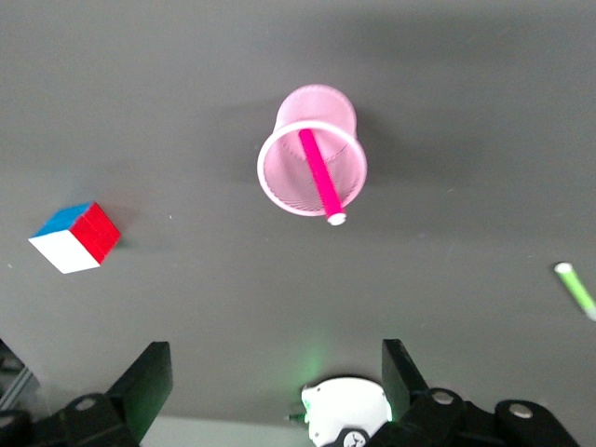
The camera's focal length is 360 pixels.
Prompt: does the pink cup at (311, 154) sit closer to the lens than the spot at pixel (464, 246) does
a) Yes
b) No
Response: a

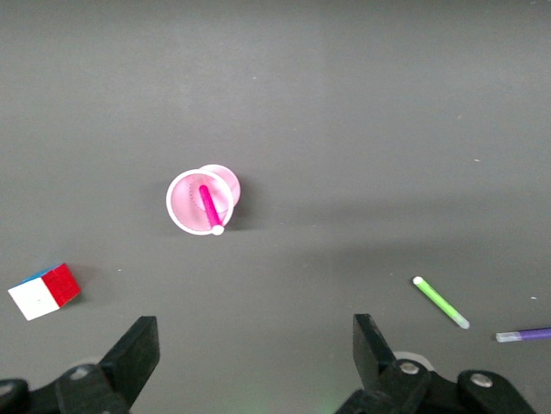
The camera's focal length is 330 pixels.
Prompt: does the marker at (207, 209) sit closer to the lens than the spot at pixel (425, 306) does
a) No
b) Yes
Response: b

